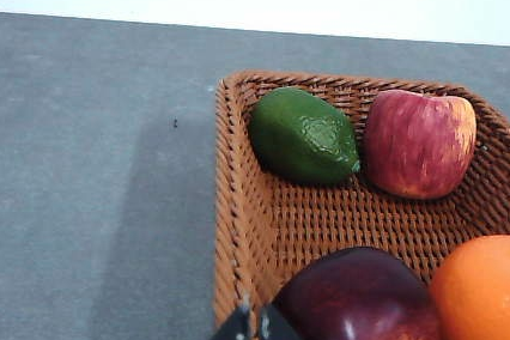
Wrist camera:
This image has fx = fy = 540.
Prompt: Which edge should a side-to-side scan start from, left or right, if the apple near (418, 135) is meant to come ahead of the green fruit near (301, 138)?
Response: right

Prompt: If the apple were shoved sideways into the green fruit near (301, 138), which side of the apple would take the hit, left or right, as the camera sees it?
Response: left

